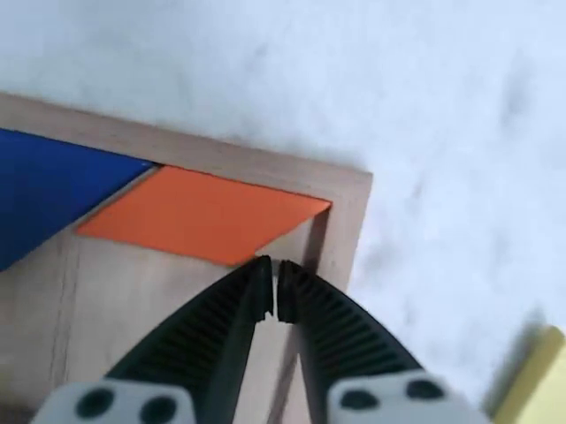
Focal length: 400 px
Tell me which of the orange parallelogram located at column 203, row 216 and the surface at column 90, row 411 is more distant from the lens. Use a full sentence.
Between the orange parallelogram located at column 203, row 216 and the surface at column 90, row 411, the one lying at greater depth is the orange parallelogram located at column 203, row 216.
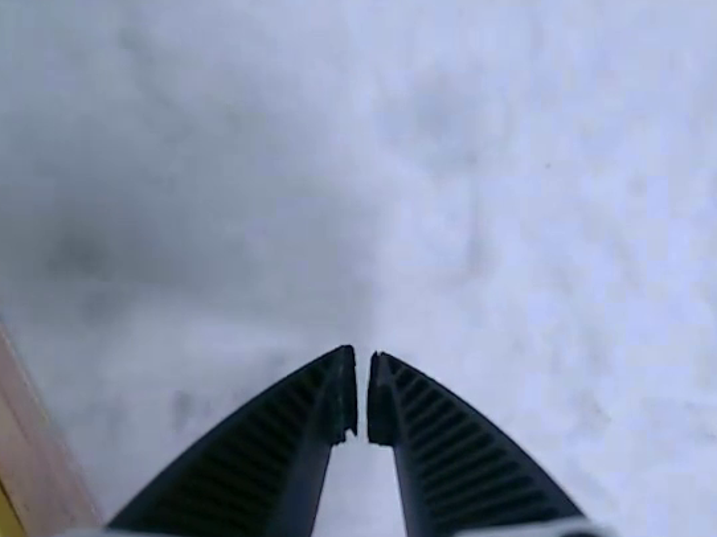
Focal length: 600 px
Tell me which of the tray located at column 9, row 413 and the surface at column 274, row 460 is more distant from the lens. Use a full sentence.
Between the tray located at column 9, row 413 and the surface at column 274, row 460, the one lying at greater depth is the tray located at column 9, row 413.
